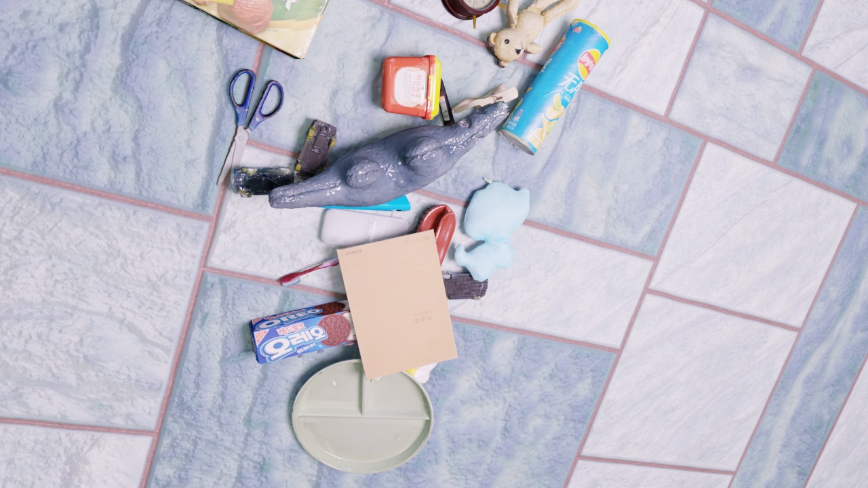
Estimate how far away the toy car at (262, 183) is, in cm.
88.6
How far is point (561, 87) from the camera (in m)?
0.948
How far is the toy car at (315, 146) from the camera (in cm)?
90.0
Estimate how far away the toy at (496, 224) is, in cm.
102.7
